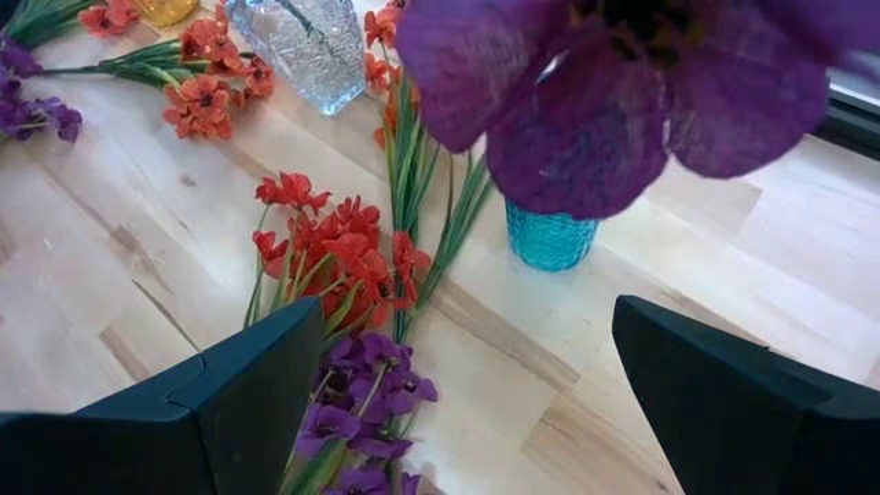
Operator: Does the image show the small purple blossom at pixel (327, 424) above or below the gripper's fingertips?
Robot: below
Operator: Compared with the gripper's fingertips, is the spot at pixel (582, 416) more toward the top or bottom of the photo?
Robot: bottom
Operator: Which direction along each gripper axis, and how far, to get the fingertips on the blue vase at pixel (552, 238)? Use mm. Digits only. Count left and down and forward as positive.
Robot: -50, +25, +128
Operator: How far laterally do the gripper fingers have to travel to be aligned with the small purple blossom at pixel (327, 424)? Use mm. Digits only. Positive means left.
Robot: +72
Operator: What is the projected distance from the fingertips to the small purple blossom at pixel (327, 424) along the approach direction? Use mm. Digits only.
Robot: 100
